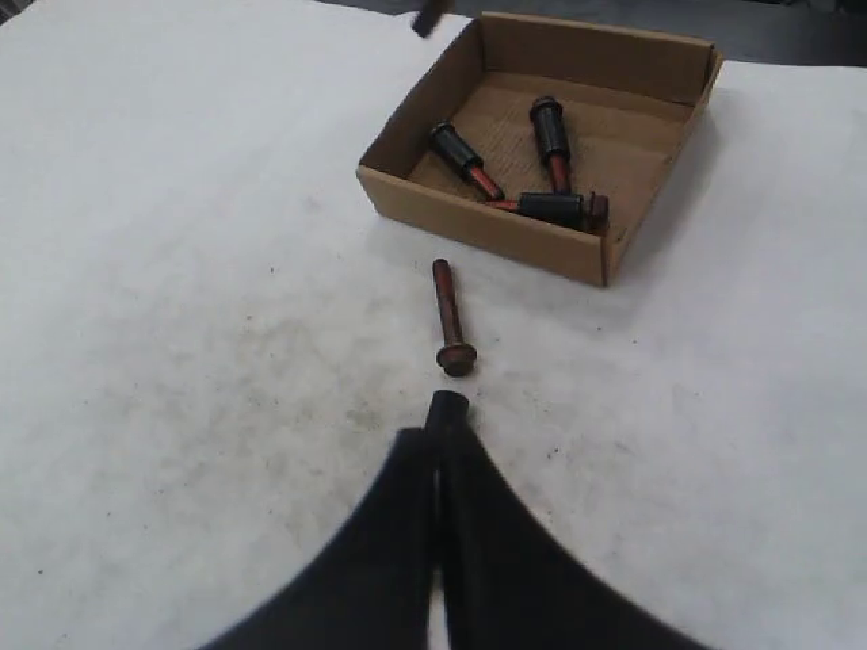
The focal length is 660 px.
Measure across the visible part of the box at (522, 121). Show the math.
Physical span ≈ 16.5 cm
Endpoints: (414, 85), (670, 171)
Span in the image = √((670 - 414)² + (171 - 85)²) = 270 px
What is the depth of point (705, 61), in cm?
38.0
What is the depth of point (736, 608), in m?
0.254
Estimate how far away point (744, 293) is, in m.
0.328
